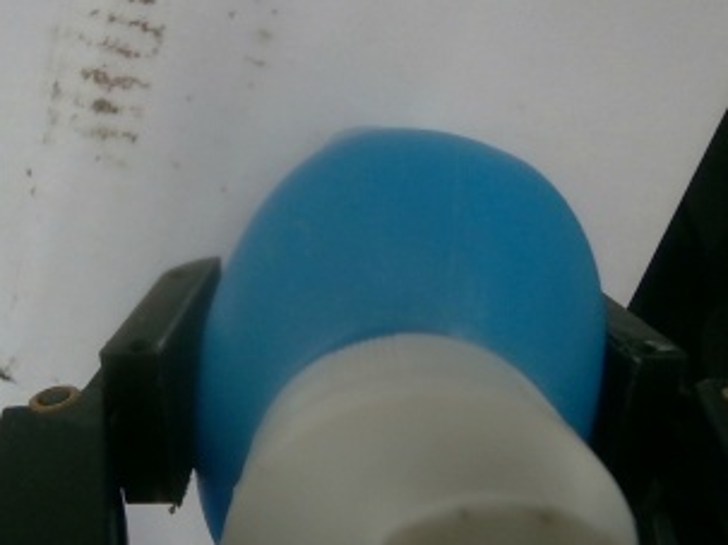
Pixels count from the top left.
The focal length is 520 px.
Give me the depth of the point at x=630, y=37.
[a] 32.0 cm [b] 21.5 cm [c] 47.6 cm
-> b
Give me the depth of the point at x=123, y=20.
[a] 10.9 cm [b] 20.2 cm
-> b
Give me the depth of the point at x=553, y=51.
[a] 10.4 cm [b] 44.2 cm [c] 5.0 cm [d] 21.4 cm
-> d
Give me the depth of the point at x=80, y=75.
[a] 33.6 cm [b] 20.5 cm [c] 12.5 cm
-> b
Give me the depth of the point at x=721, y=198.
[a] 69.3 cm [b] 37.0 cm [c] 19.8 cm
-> b
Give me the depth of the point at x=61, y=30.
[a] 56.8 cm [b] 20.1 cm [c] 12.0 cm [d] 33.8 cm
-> b
